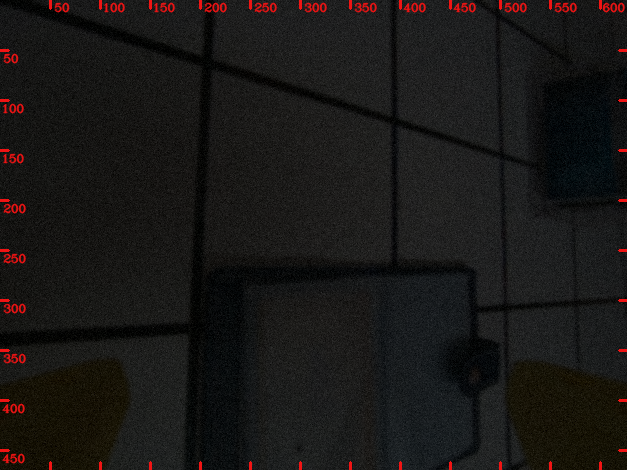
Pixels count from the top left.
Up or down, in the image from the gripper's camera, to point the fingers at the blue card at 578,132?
up

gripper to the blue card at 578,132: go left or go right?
right

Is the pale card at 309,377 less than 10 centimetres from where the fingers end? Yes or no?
yes

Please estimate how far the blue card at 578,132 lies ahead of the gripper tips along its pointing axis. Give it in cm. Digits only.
20

